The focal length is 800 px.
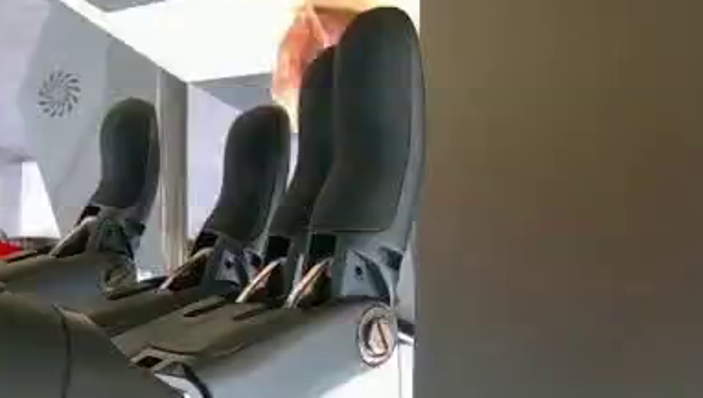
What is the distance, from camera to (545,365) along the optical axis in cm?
24.8

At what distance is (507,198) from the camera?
0.275 metres

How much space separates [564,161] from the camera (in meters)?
0.276

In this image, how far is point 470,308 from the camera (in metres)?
0.260

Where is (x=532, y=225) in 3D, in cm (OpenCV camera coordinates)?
(6.0, 0.9, 26.9)

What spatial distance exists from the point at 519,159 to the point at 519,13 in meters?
0.065

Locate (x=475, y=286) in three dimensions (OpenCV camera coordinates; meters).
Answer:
(0.040, 0.028, 0.263)

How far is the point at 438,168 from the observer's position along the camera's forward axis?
0.931 ft

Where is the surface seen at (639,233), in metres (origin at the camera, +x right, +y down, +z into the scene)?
(0.092, 0.011, 0.259)

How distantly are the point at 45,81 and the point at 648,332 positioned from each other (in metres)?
1.477

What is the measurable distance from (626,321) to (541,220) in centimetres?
4.2

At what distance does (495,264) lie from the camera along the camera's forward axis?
10.44 inches

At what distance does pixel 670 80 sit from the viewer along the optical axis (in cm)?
28.1

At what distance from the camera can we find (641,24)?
0.962 feet

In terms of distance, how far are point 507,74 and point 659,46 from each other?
5.4 cm

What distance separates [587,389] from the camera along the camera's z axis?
24.2 centimetres
